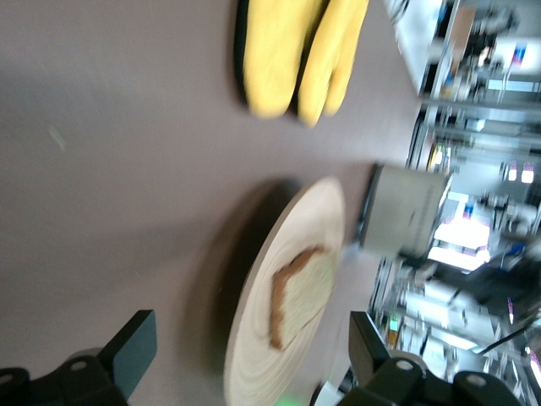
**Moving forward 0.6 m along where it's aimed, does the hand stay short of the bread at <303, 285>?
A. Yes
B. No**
B

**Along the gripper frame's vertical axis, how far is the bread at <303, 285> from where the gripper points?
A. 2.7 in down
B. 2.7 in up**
A

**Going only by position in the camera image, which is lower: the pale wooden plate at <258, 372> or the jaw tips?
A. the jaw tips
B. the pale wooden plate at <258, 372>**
B

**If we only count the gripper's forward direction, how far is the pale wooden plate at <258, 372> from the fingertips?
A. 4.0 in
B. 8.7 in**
B

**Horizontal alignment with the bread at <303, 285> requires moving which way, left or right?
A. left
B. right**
B

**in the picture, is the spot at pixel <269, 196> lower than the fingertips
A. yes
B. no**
B

